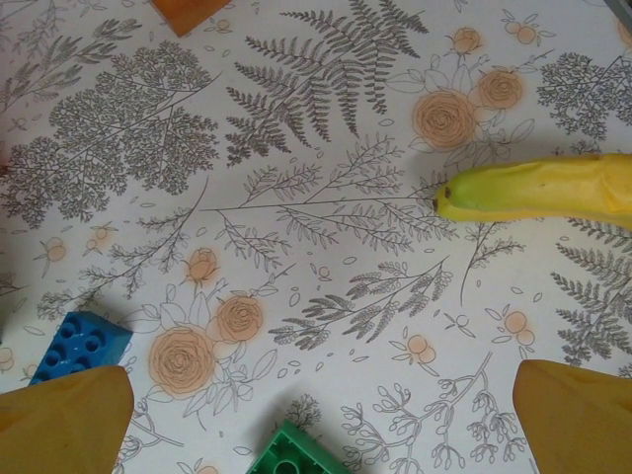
In the wrist camera frame, the gripper points at the green lego at pixel (292, 453) by going down.
